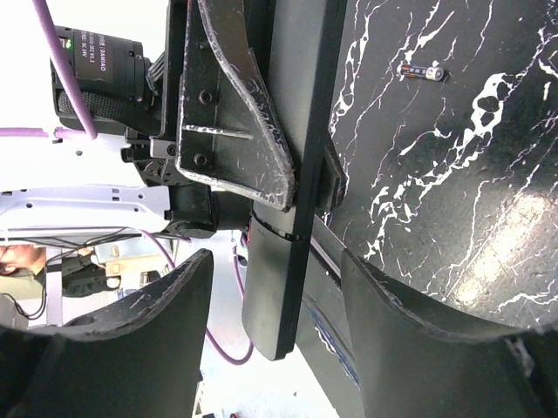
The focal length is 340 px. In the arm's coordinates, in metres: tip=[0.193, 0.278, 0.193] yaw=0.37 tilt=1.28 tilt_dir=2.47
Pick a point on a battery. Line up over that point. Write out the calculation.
Battery: pixel (427, 73)
Spot straight below the gripper: (278, 257)
Error right in the image ≈ -0.039 m (measured in the arm's xy plane; from this camera angle, the point appears right of the landing spot)
Error up in the image ≈ 0.148 m
Image right, in the arm's axes = (cos(yaw), sin(yaw)) = (cos(0.37), sin(0.37)) = (0.932, 0.362)
Image up, in the arm's axes = (-sin(yaw), cos(yaw)) = (-0.362, 0.932)
Move = error right * image right + error up * image up = -0.039 * (0.932, 0.362) + 0.148 * (-0.362, 0.932) = (-0.090, 0.124) m
Goal = tip + move = (0.193, 0.278) + (-0.090, 0.124) = (0.103, 0.402) m
Length of the move = sqrt((-0.090)^2 + 0.124^2) = 0.153 m
Lined up already (within 0.02 m)? 0.153 >= 0.02, so no
